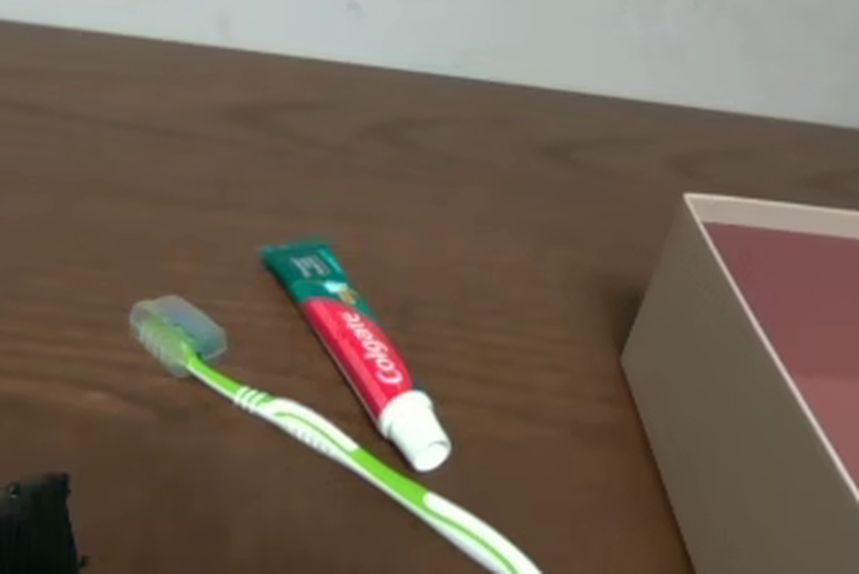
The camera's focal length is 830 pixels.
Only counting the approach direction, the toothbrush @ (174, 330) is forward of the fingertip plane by 8.0 inches.
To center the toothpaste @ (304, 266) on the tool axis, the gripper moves 2.7 inches left and 4.5 inches down.
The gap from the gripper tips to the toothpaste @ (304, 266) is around 11.4 inches.
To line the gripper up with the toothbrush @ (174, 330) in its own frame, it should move 4.3 inches left and 4.4 inches down.
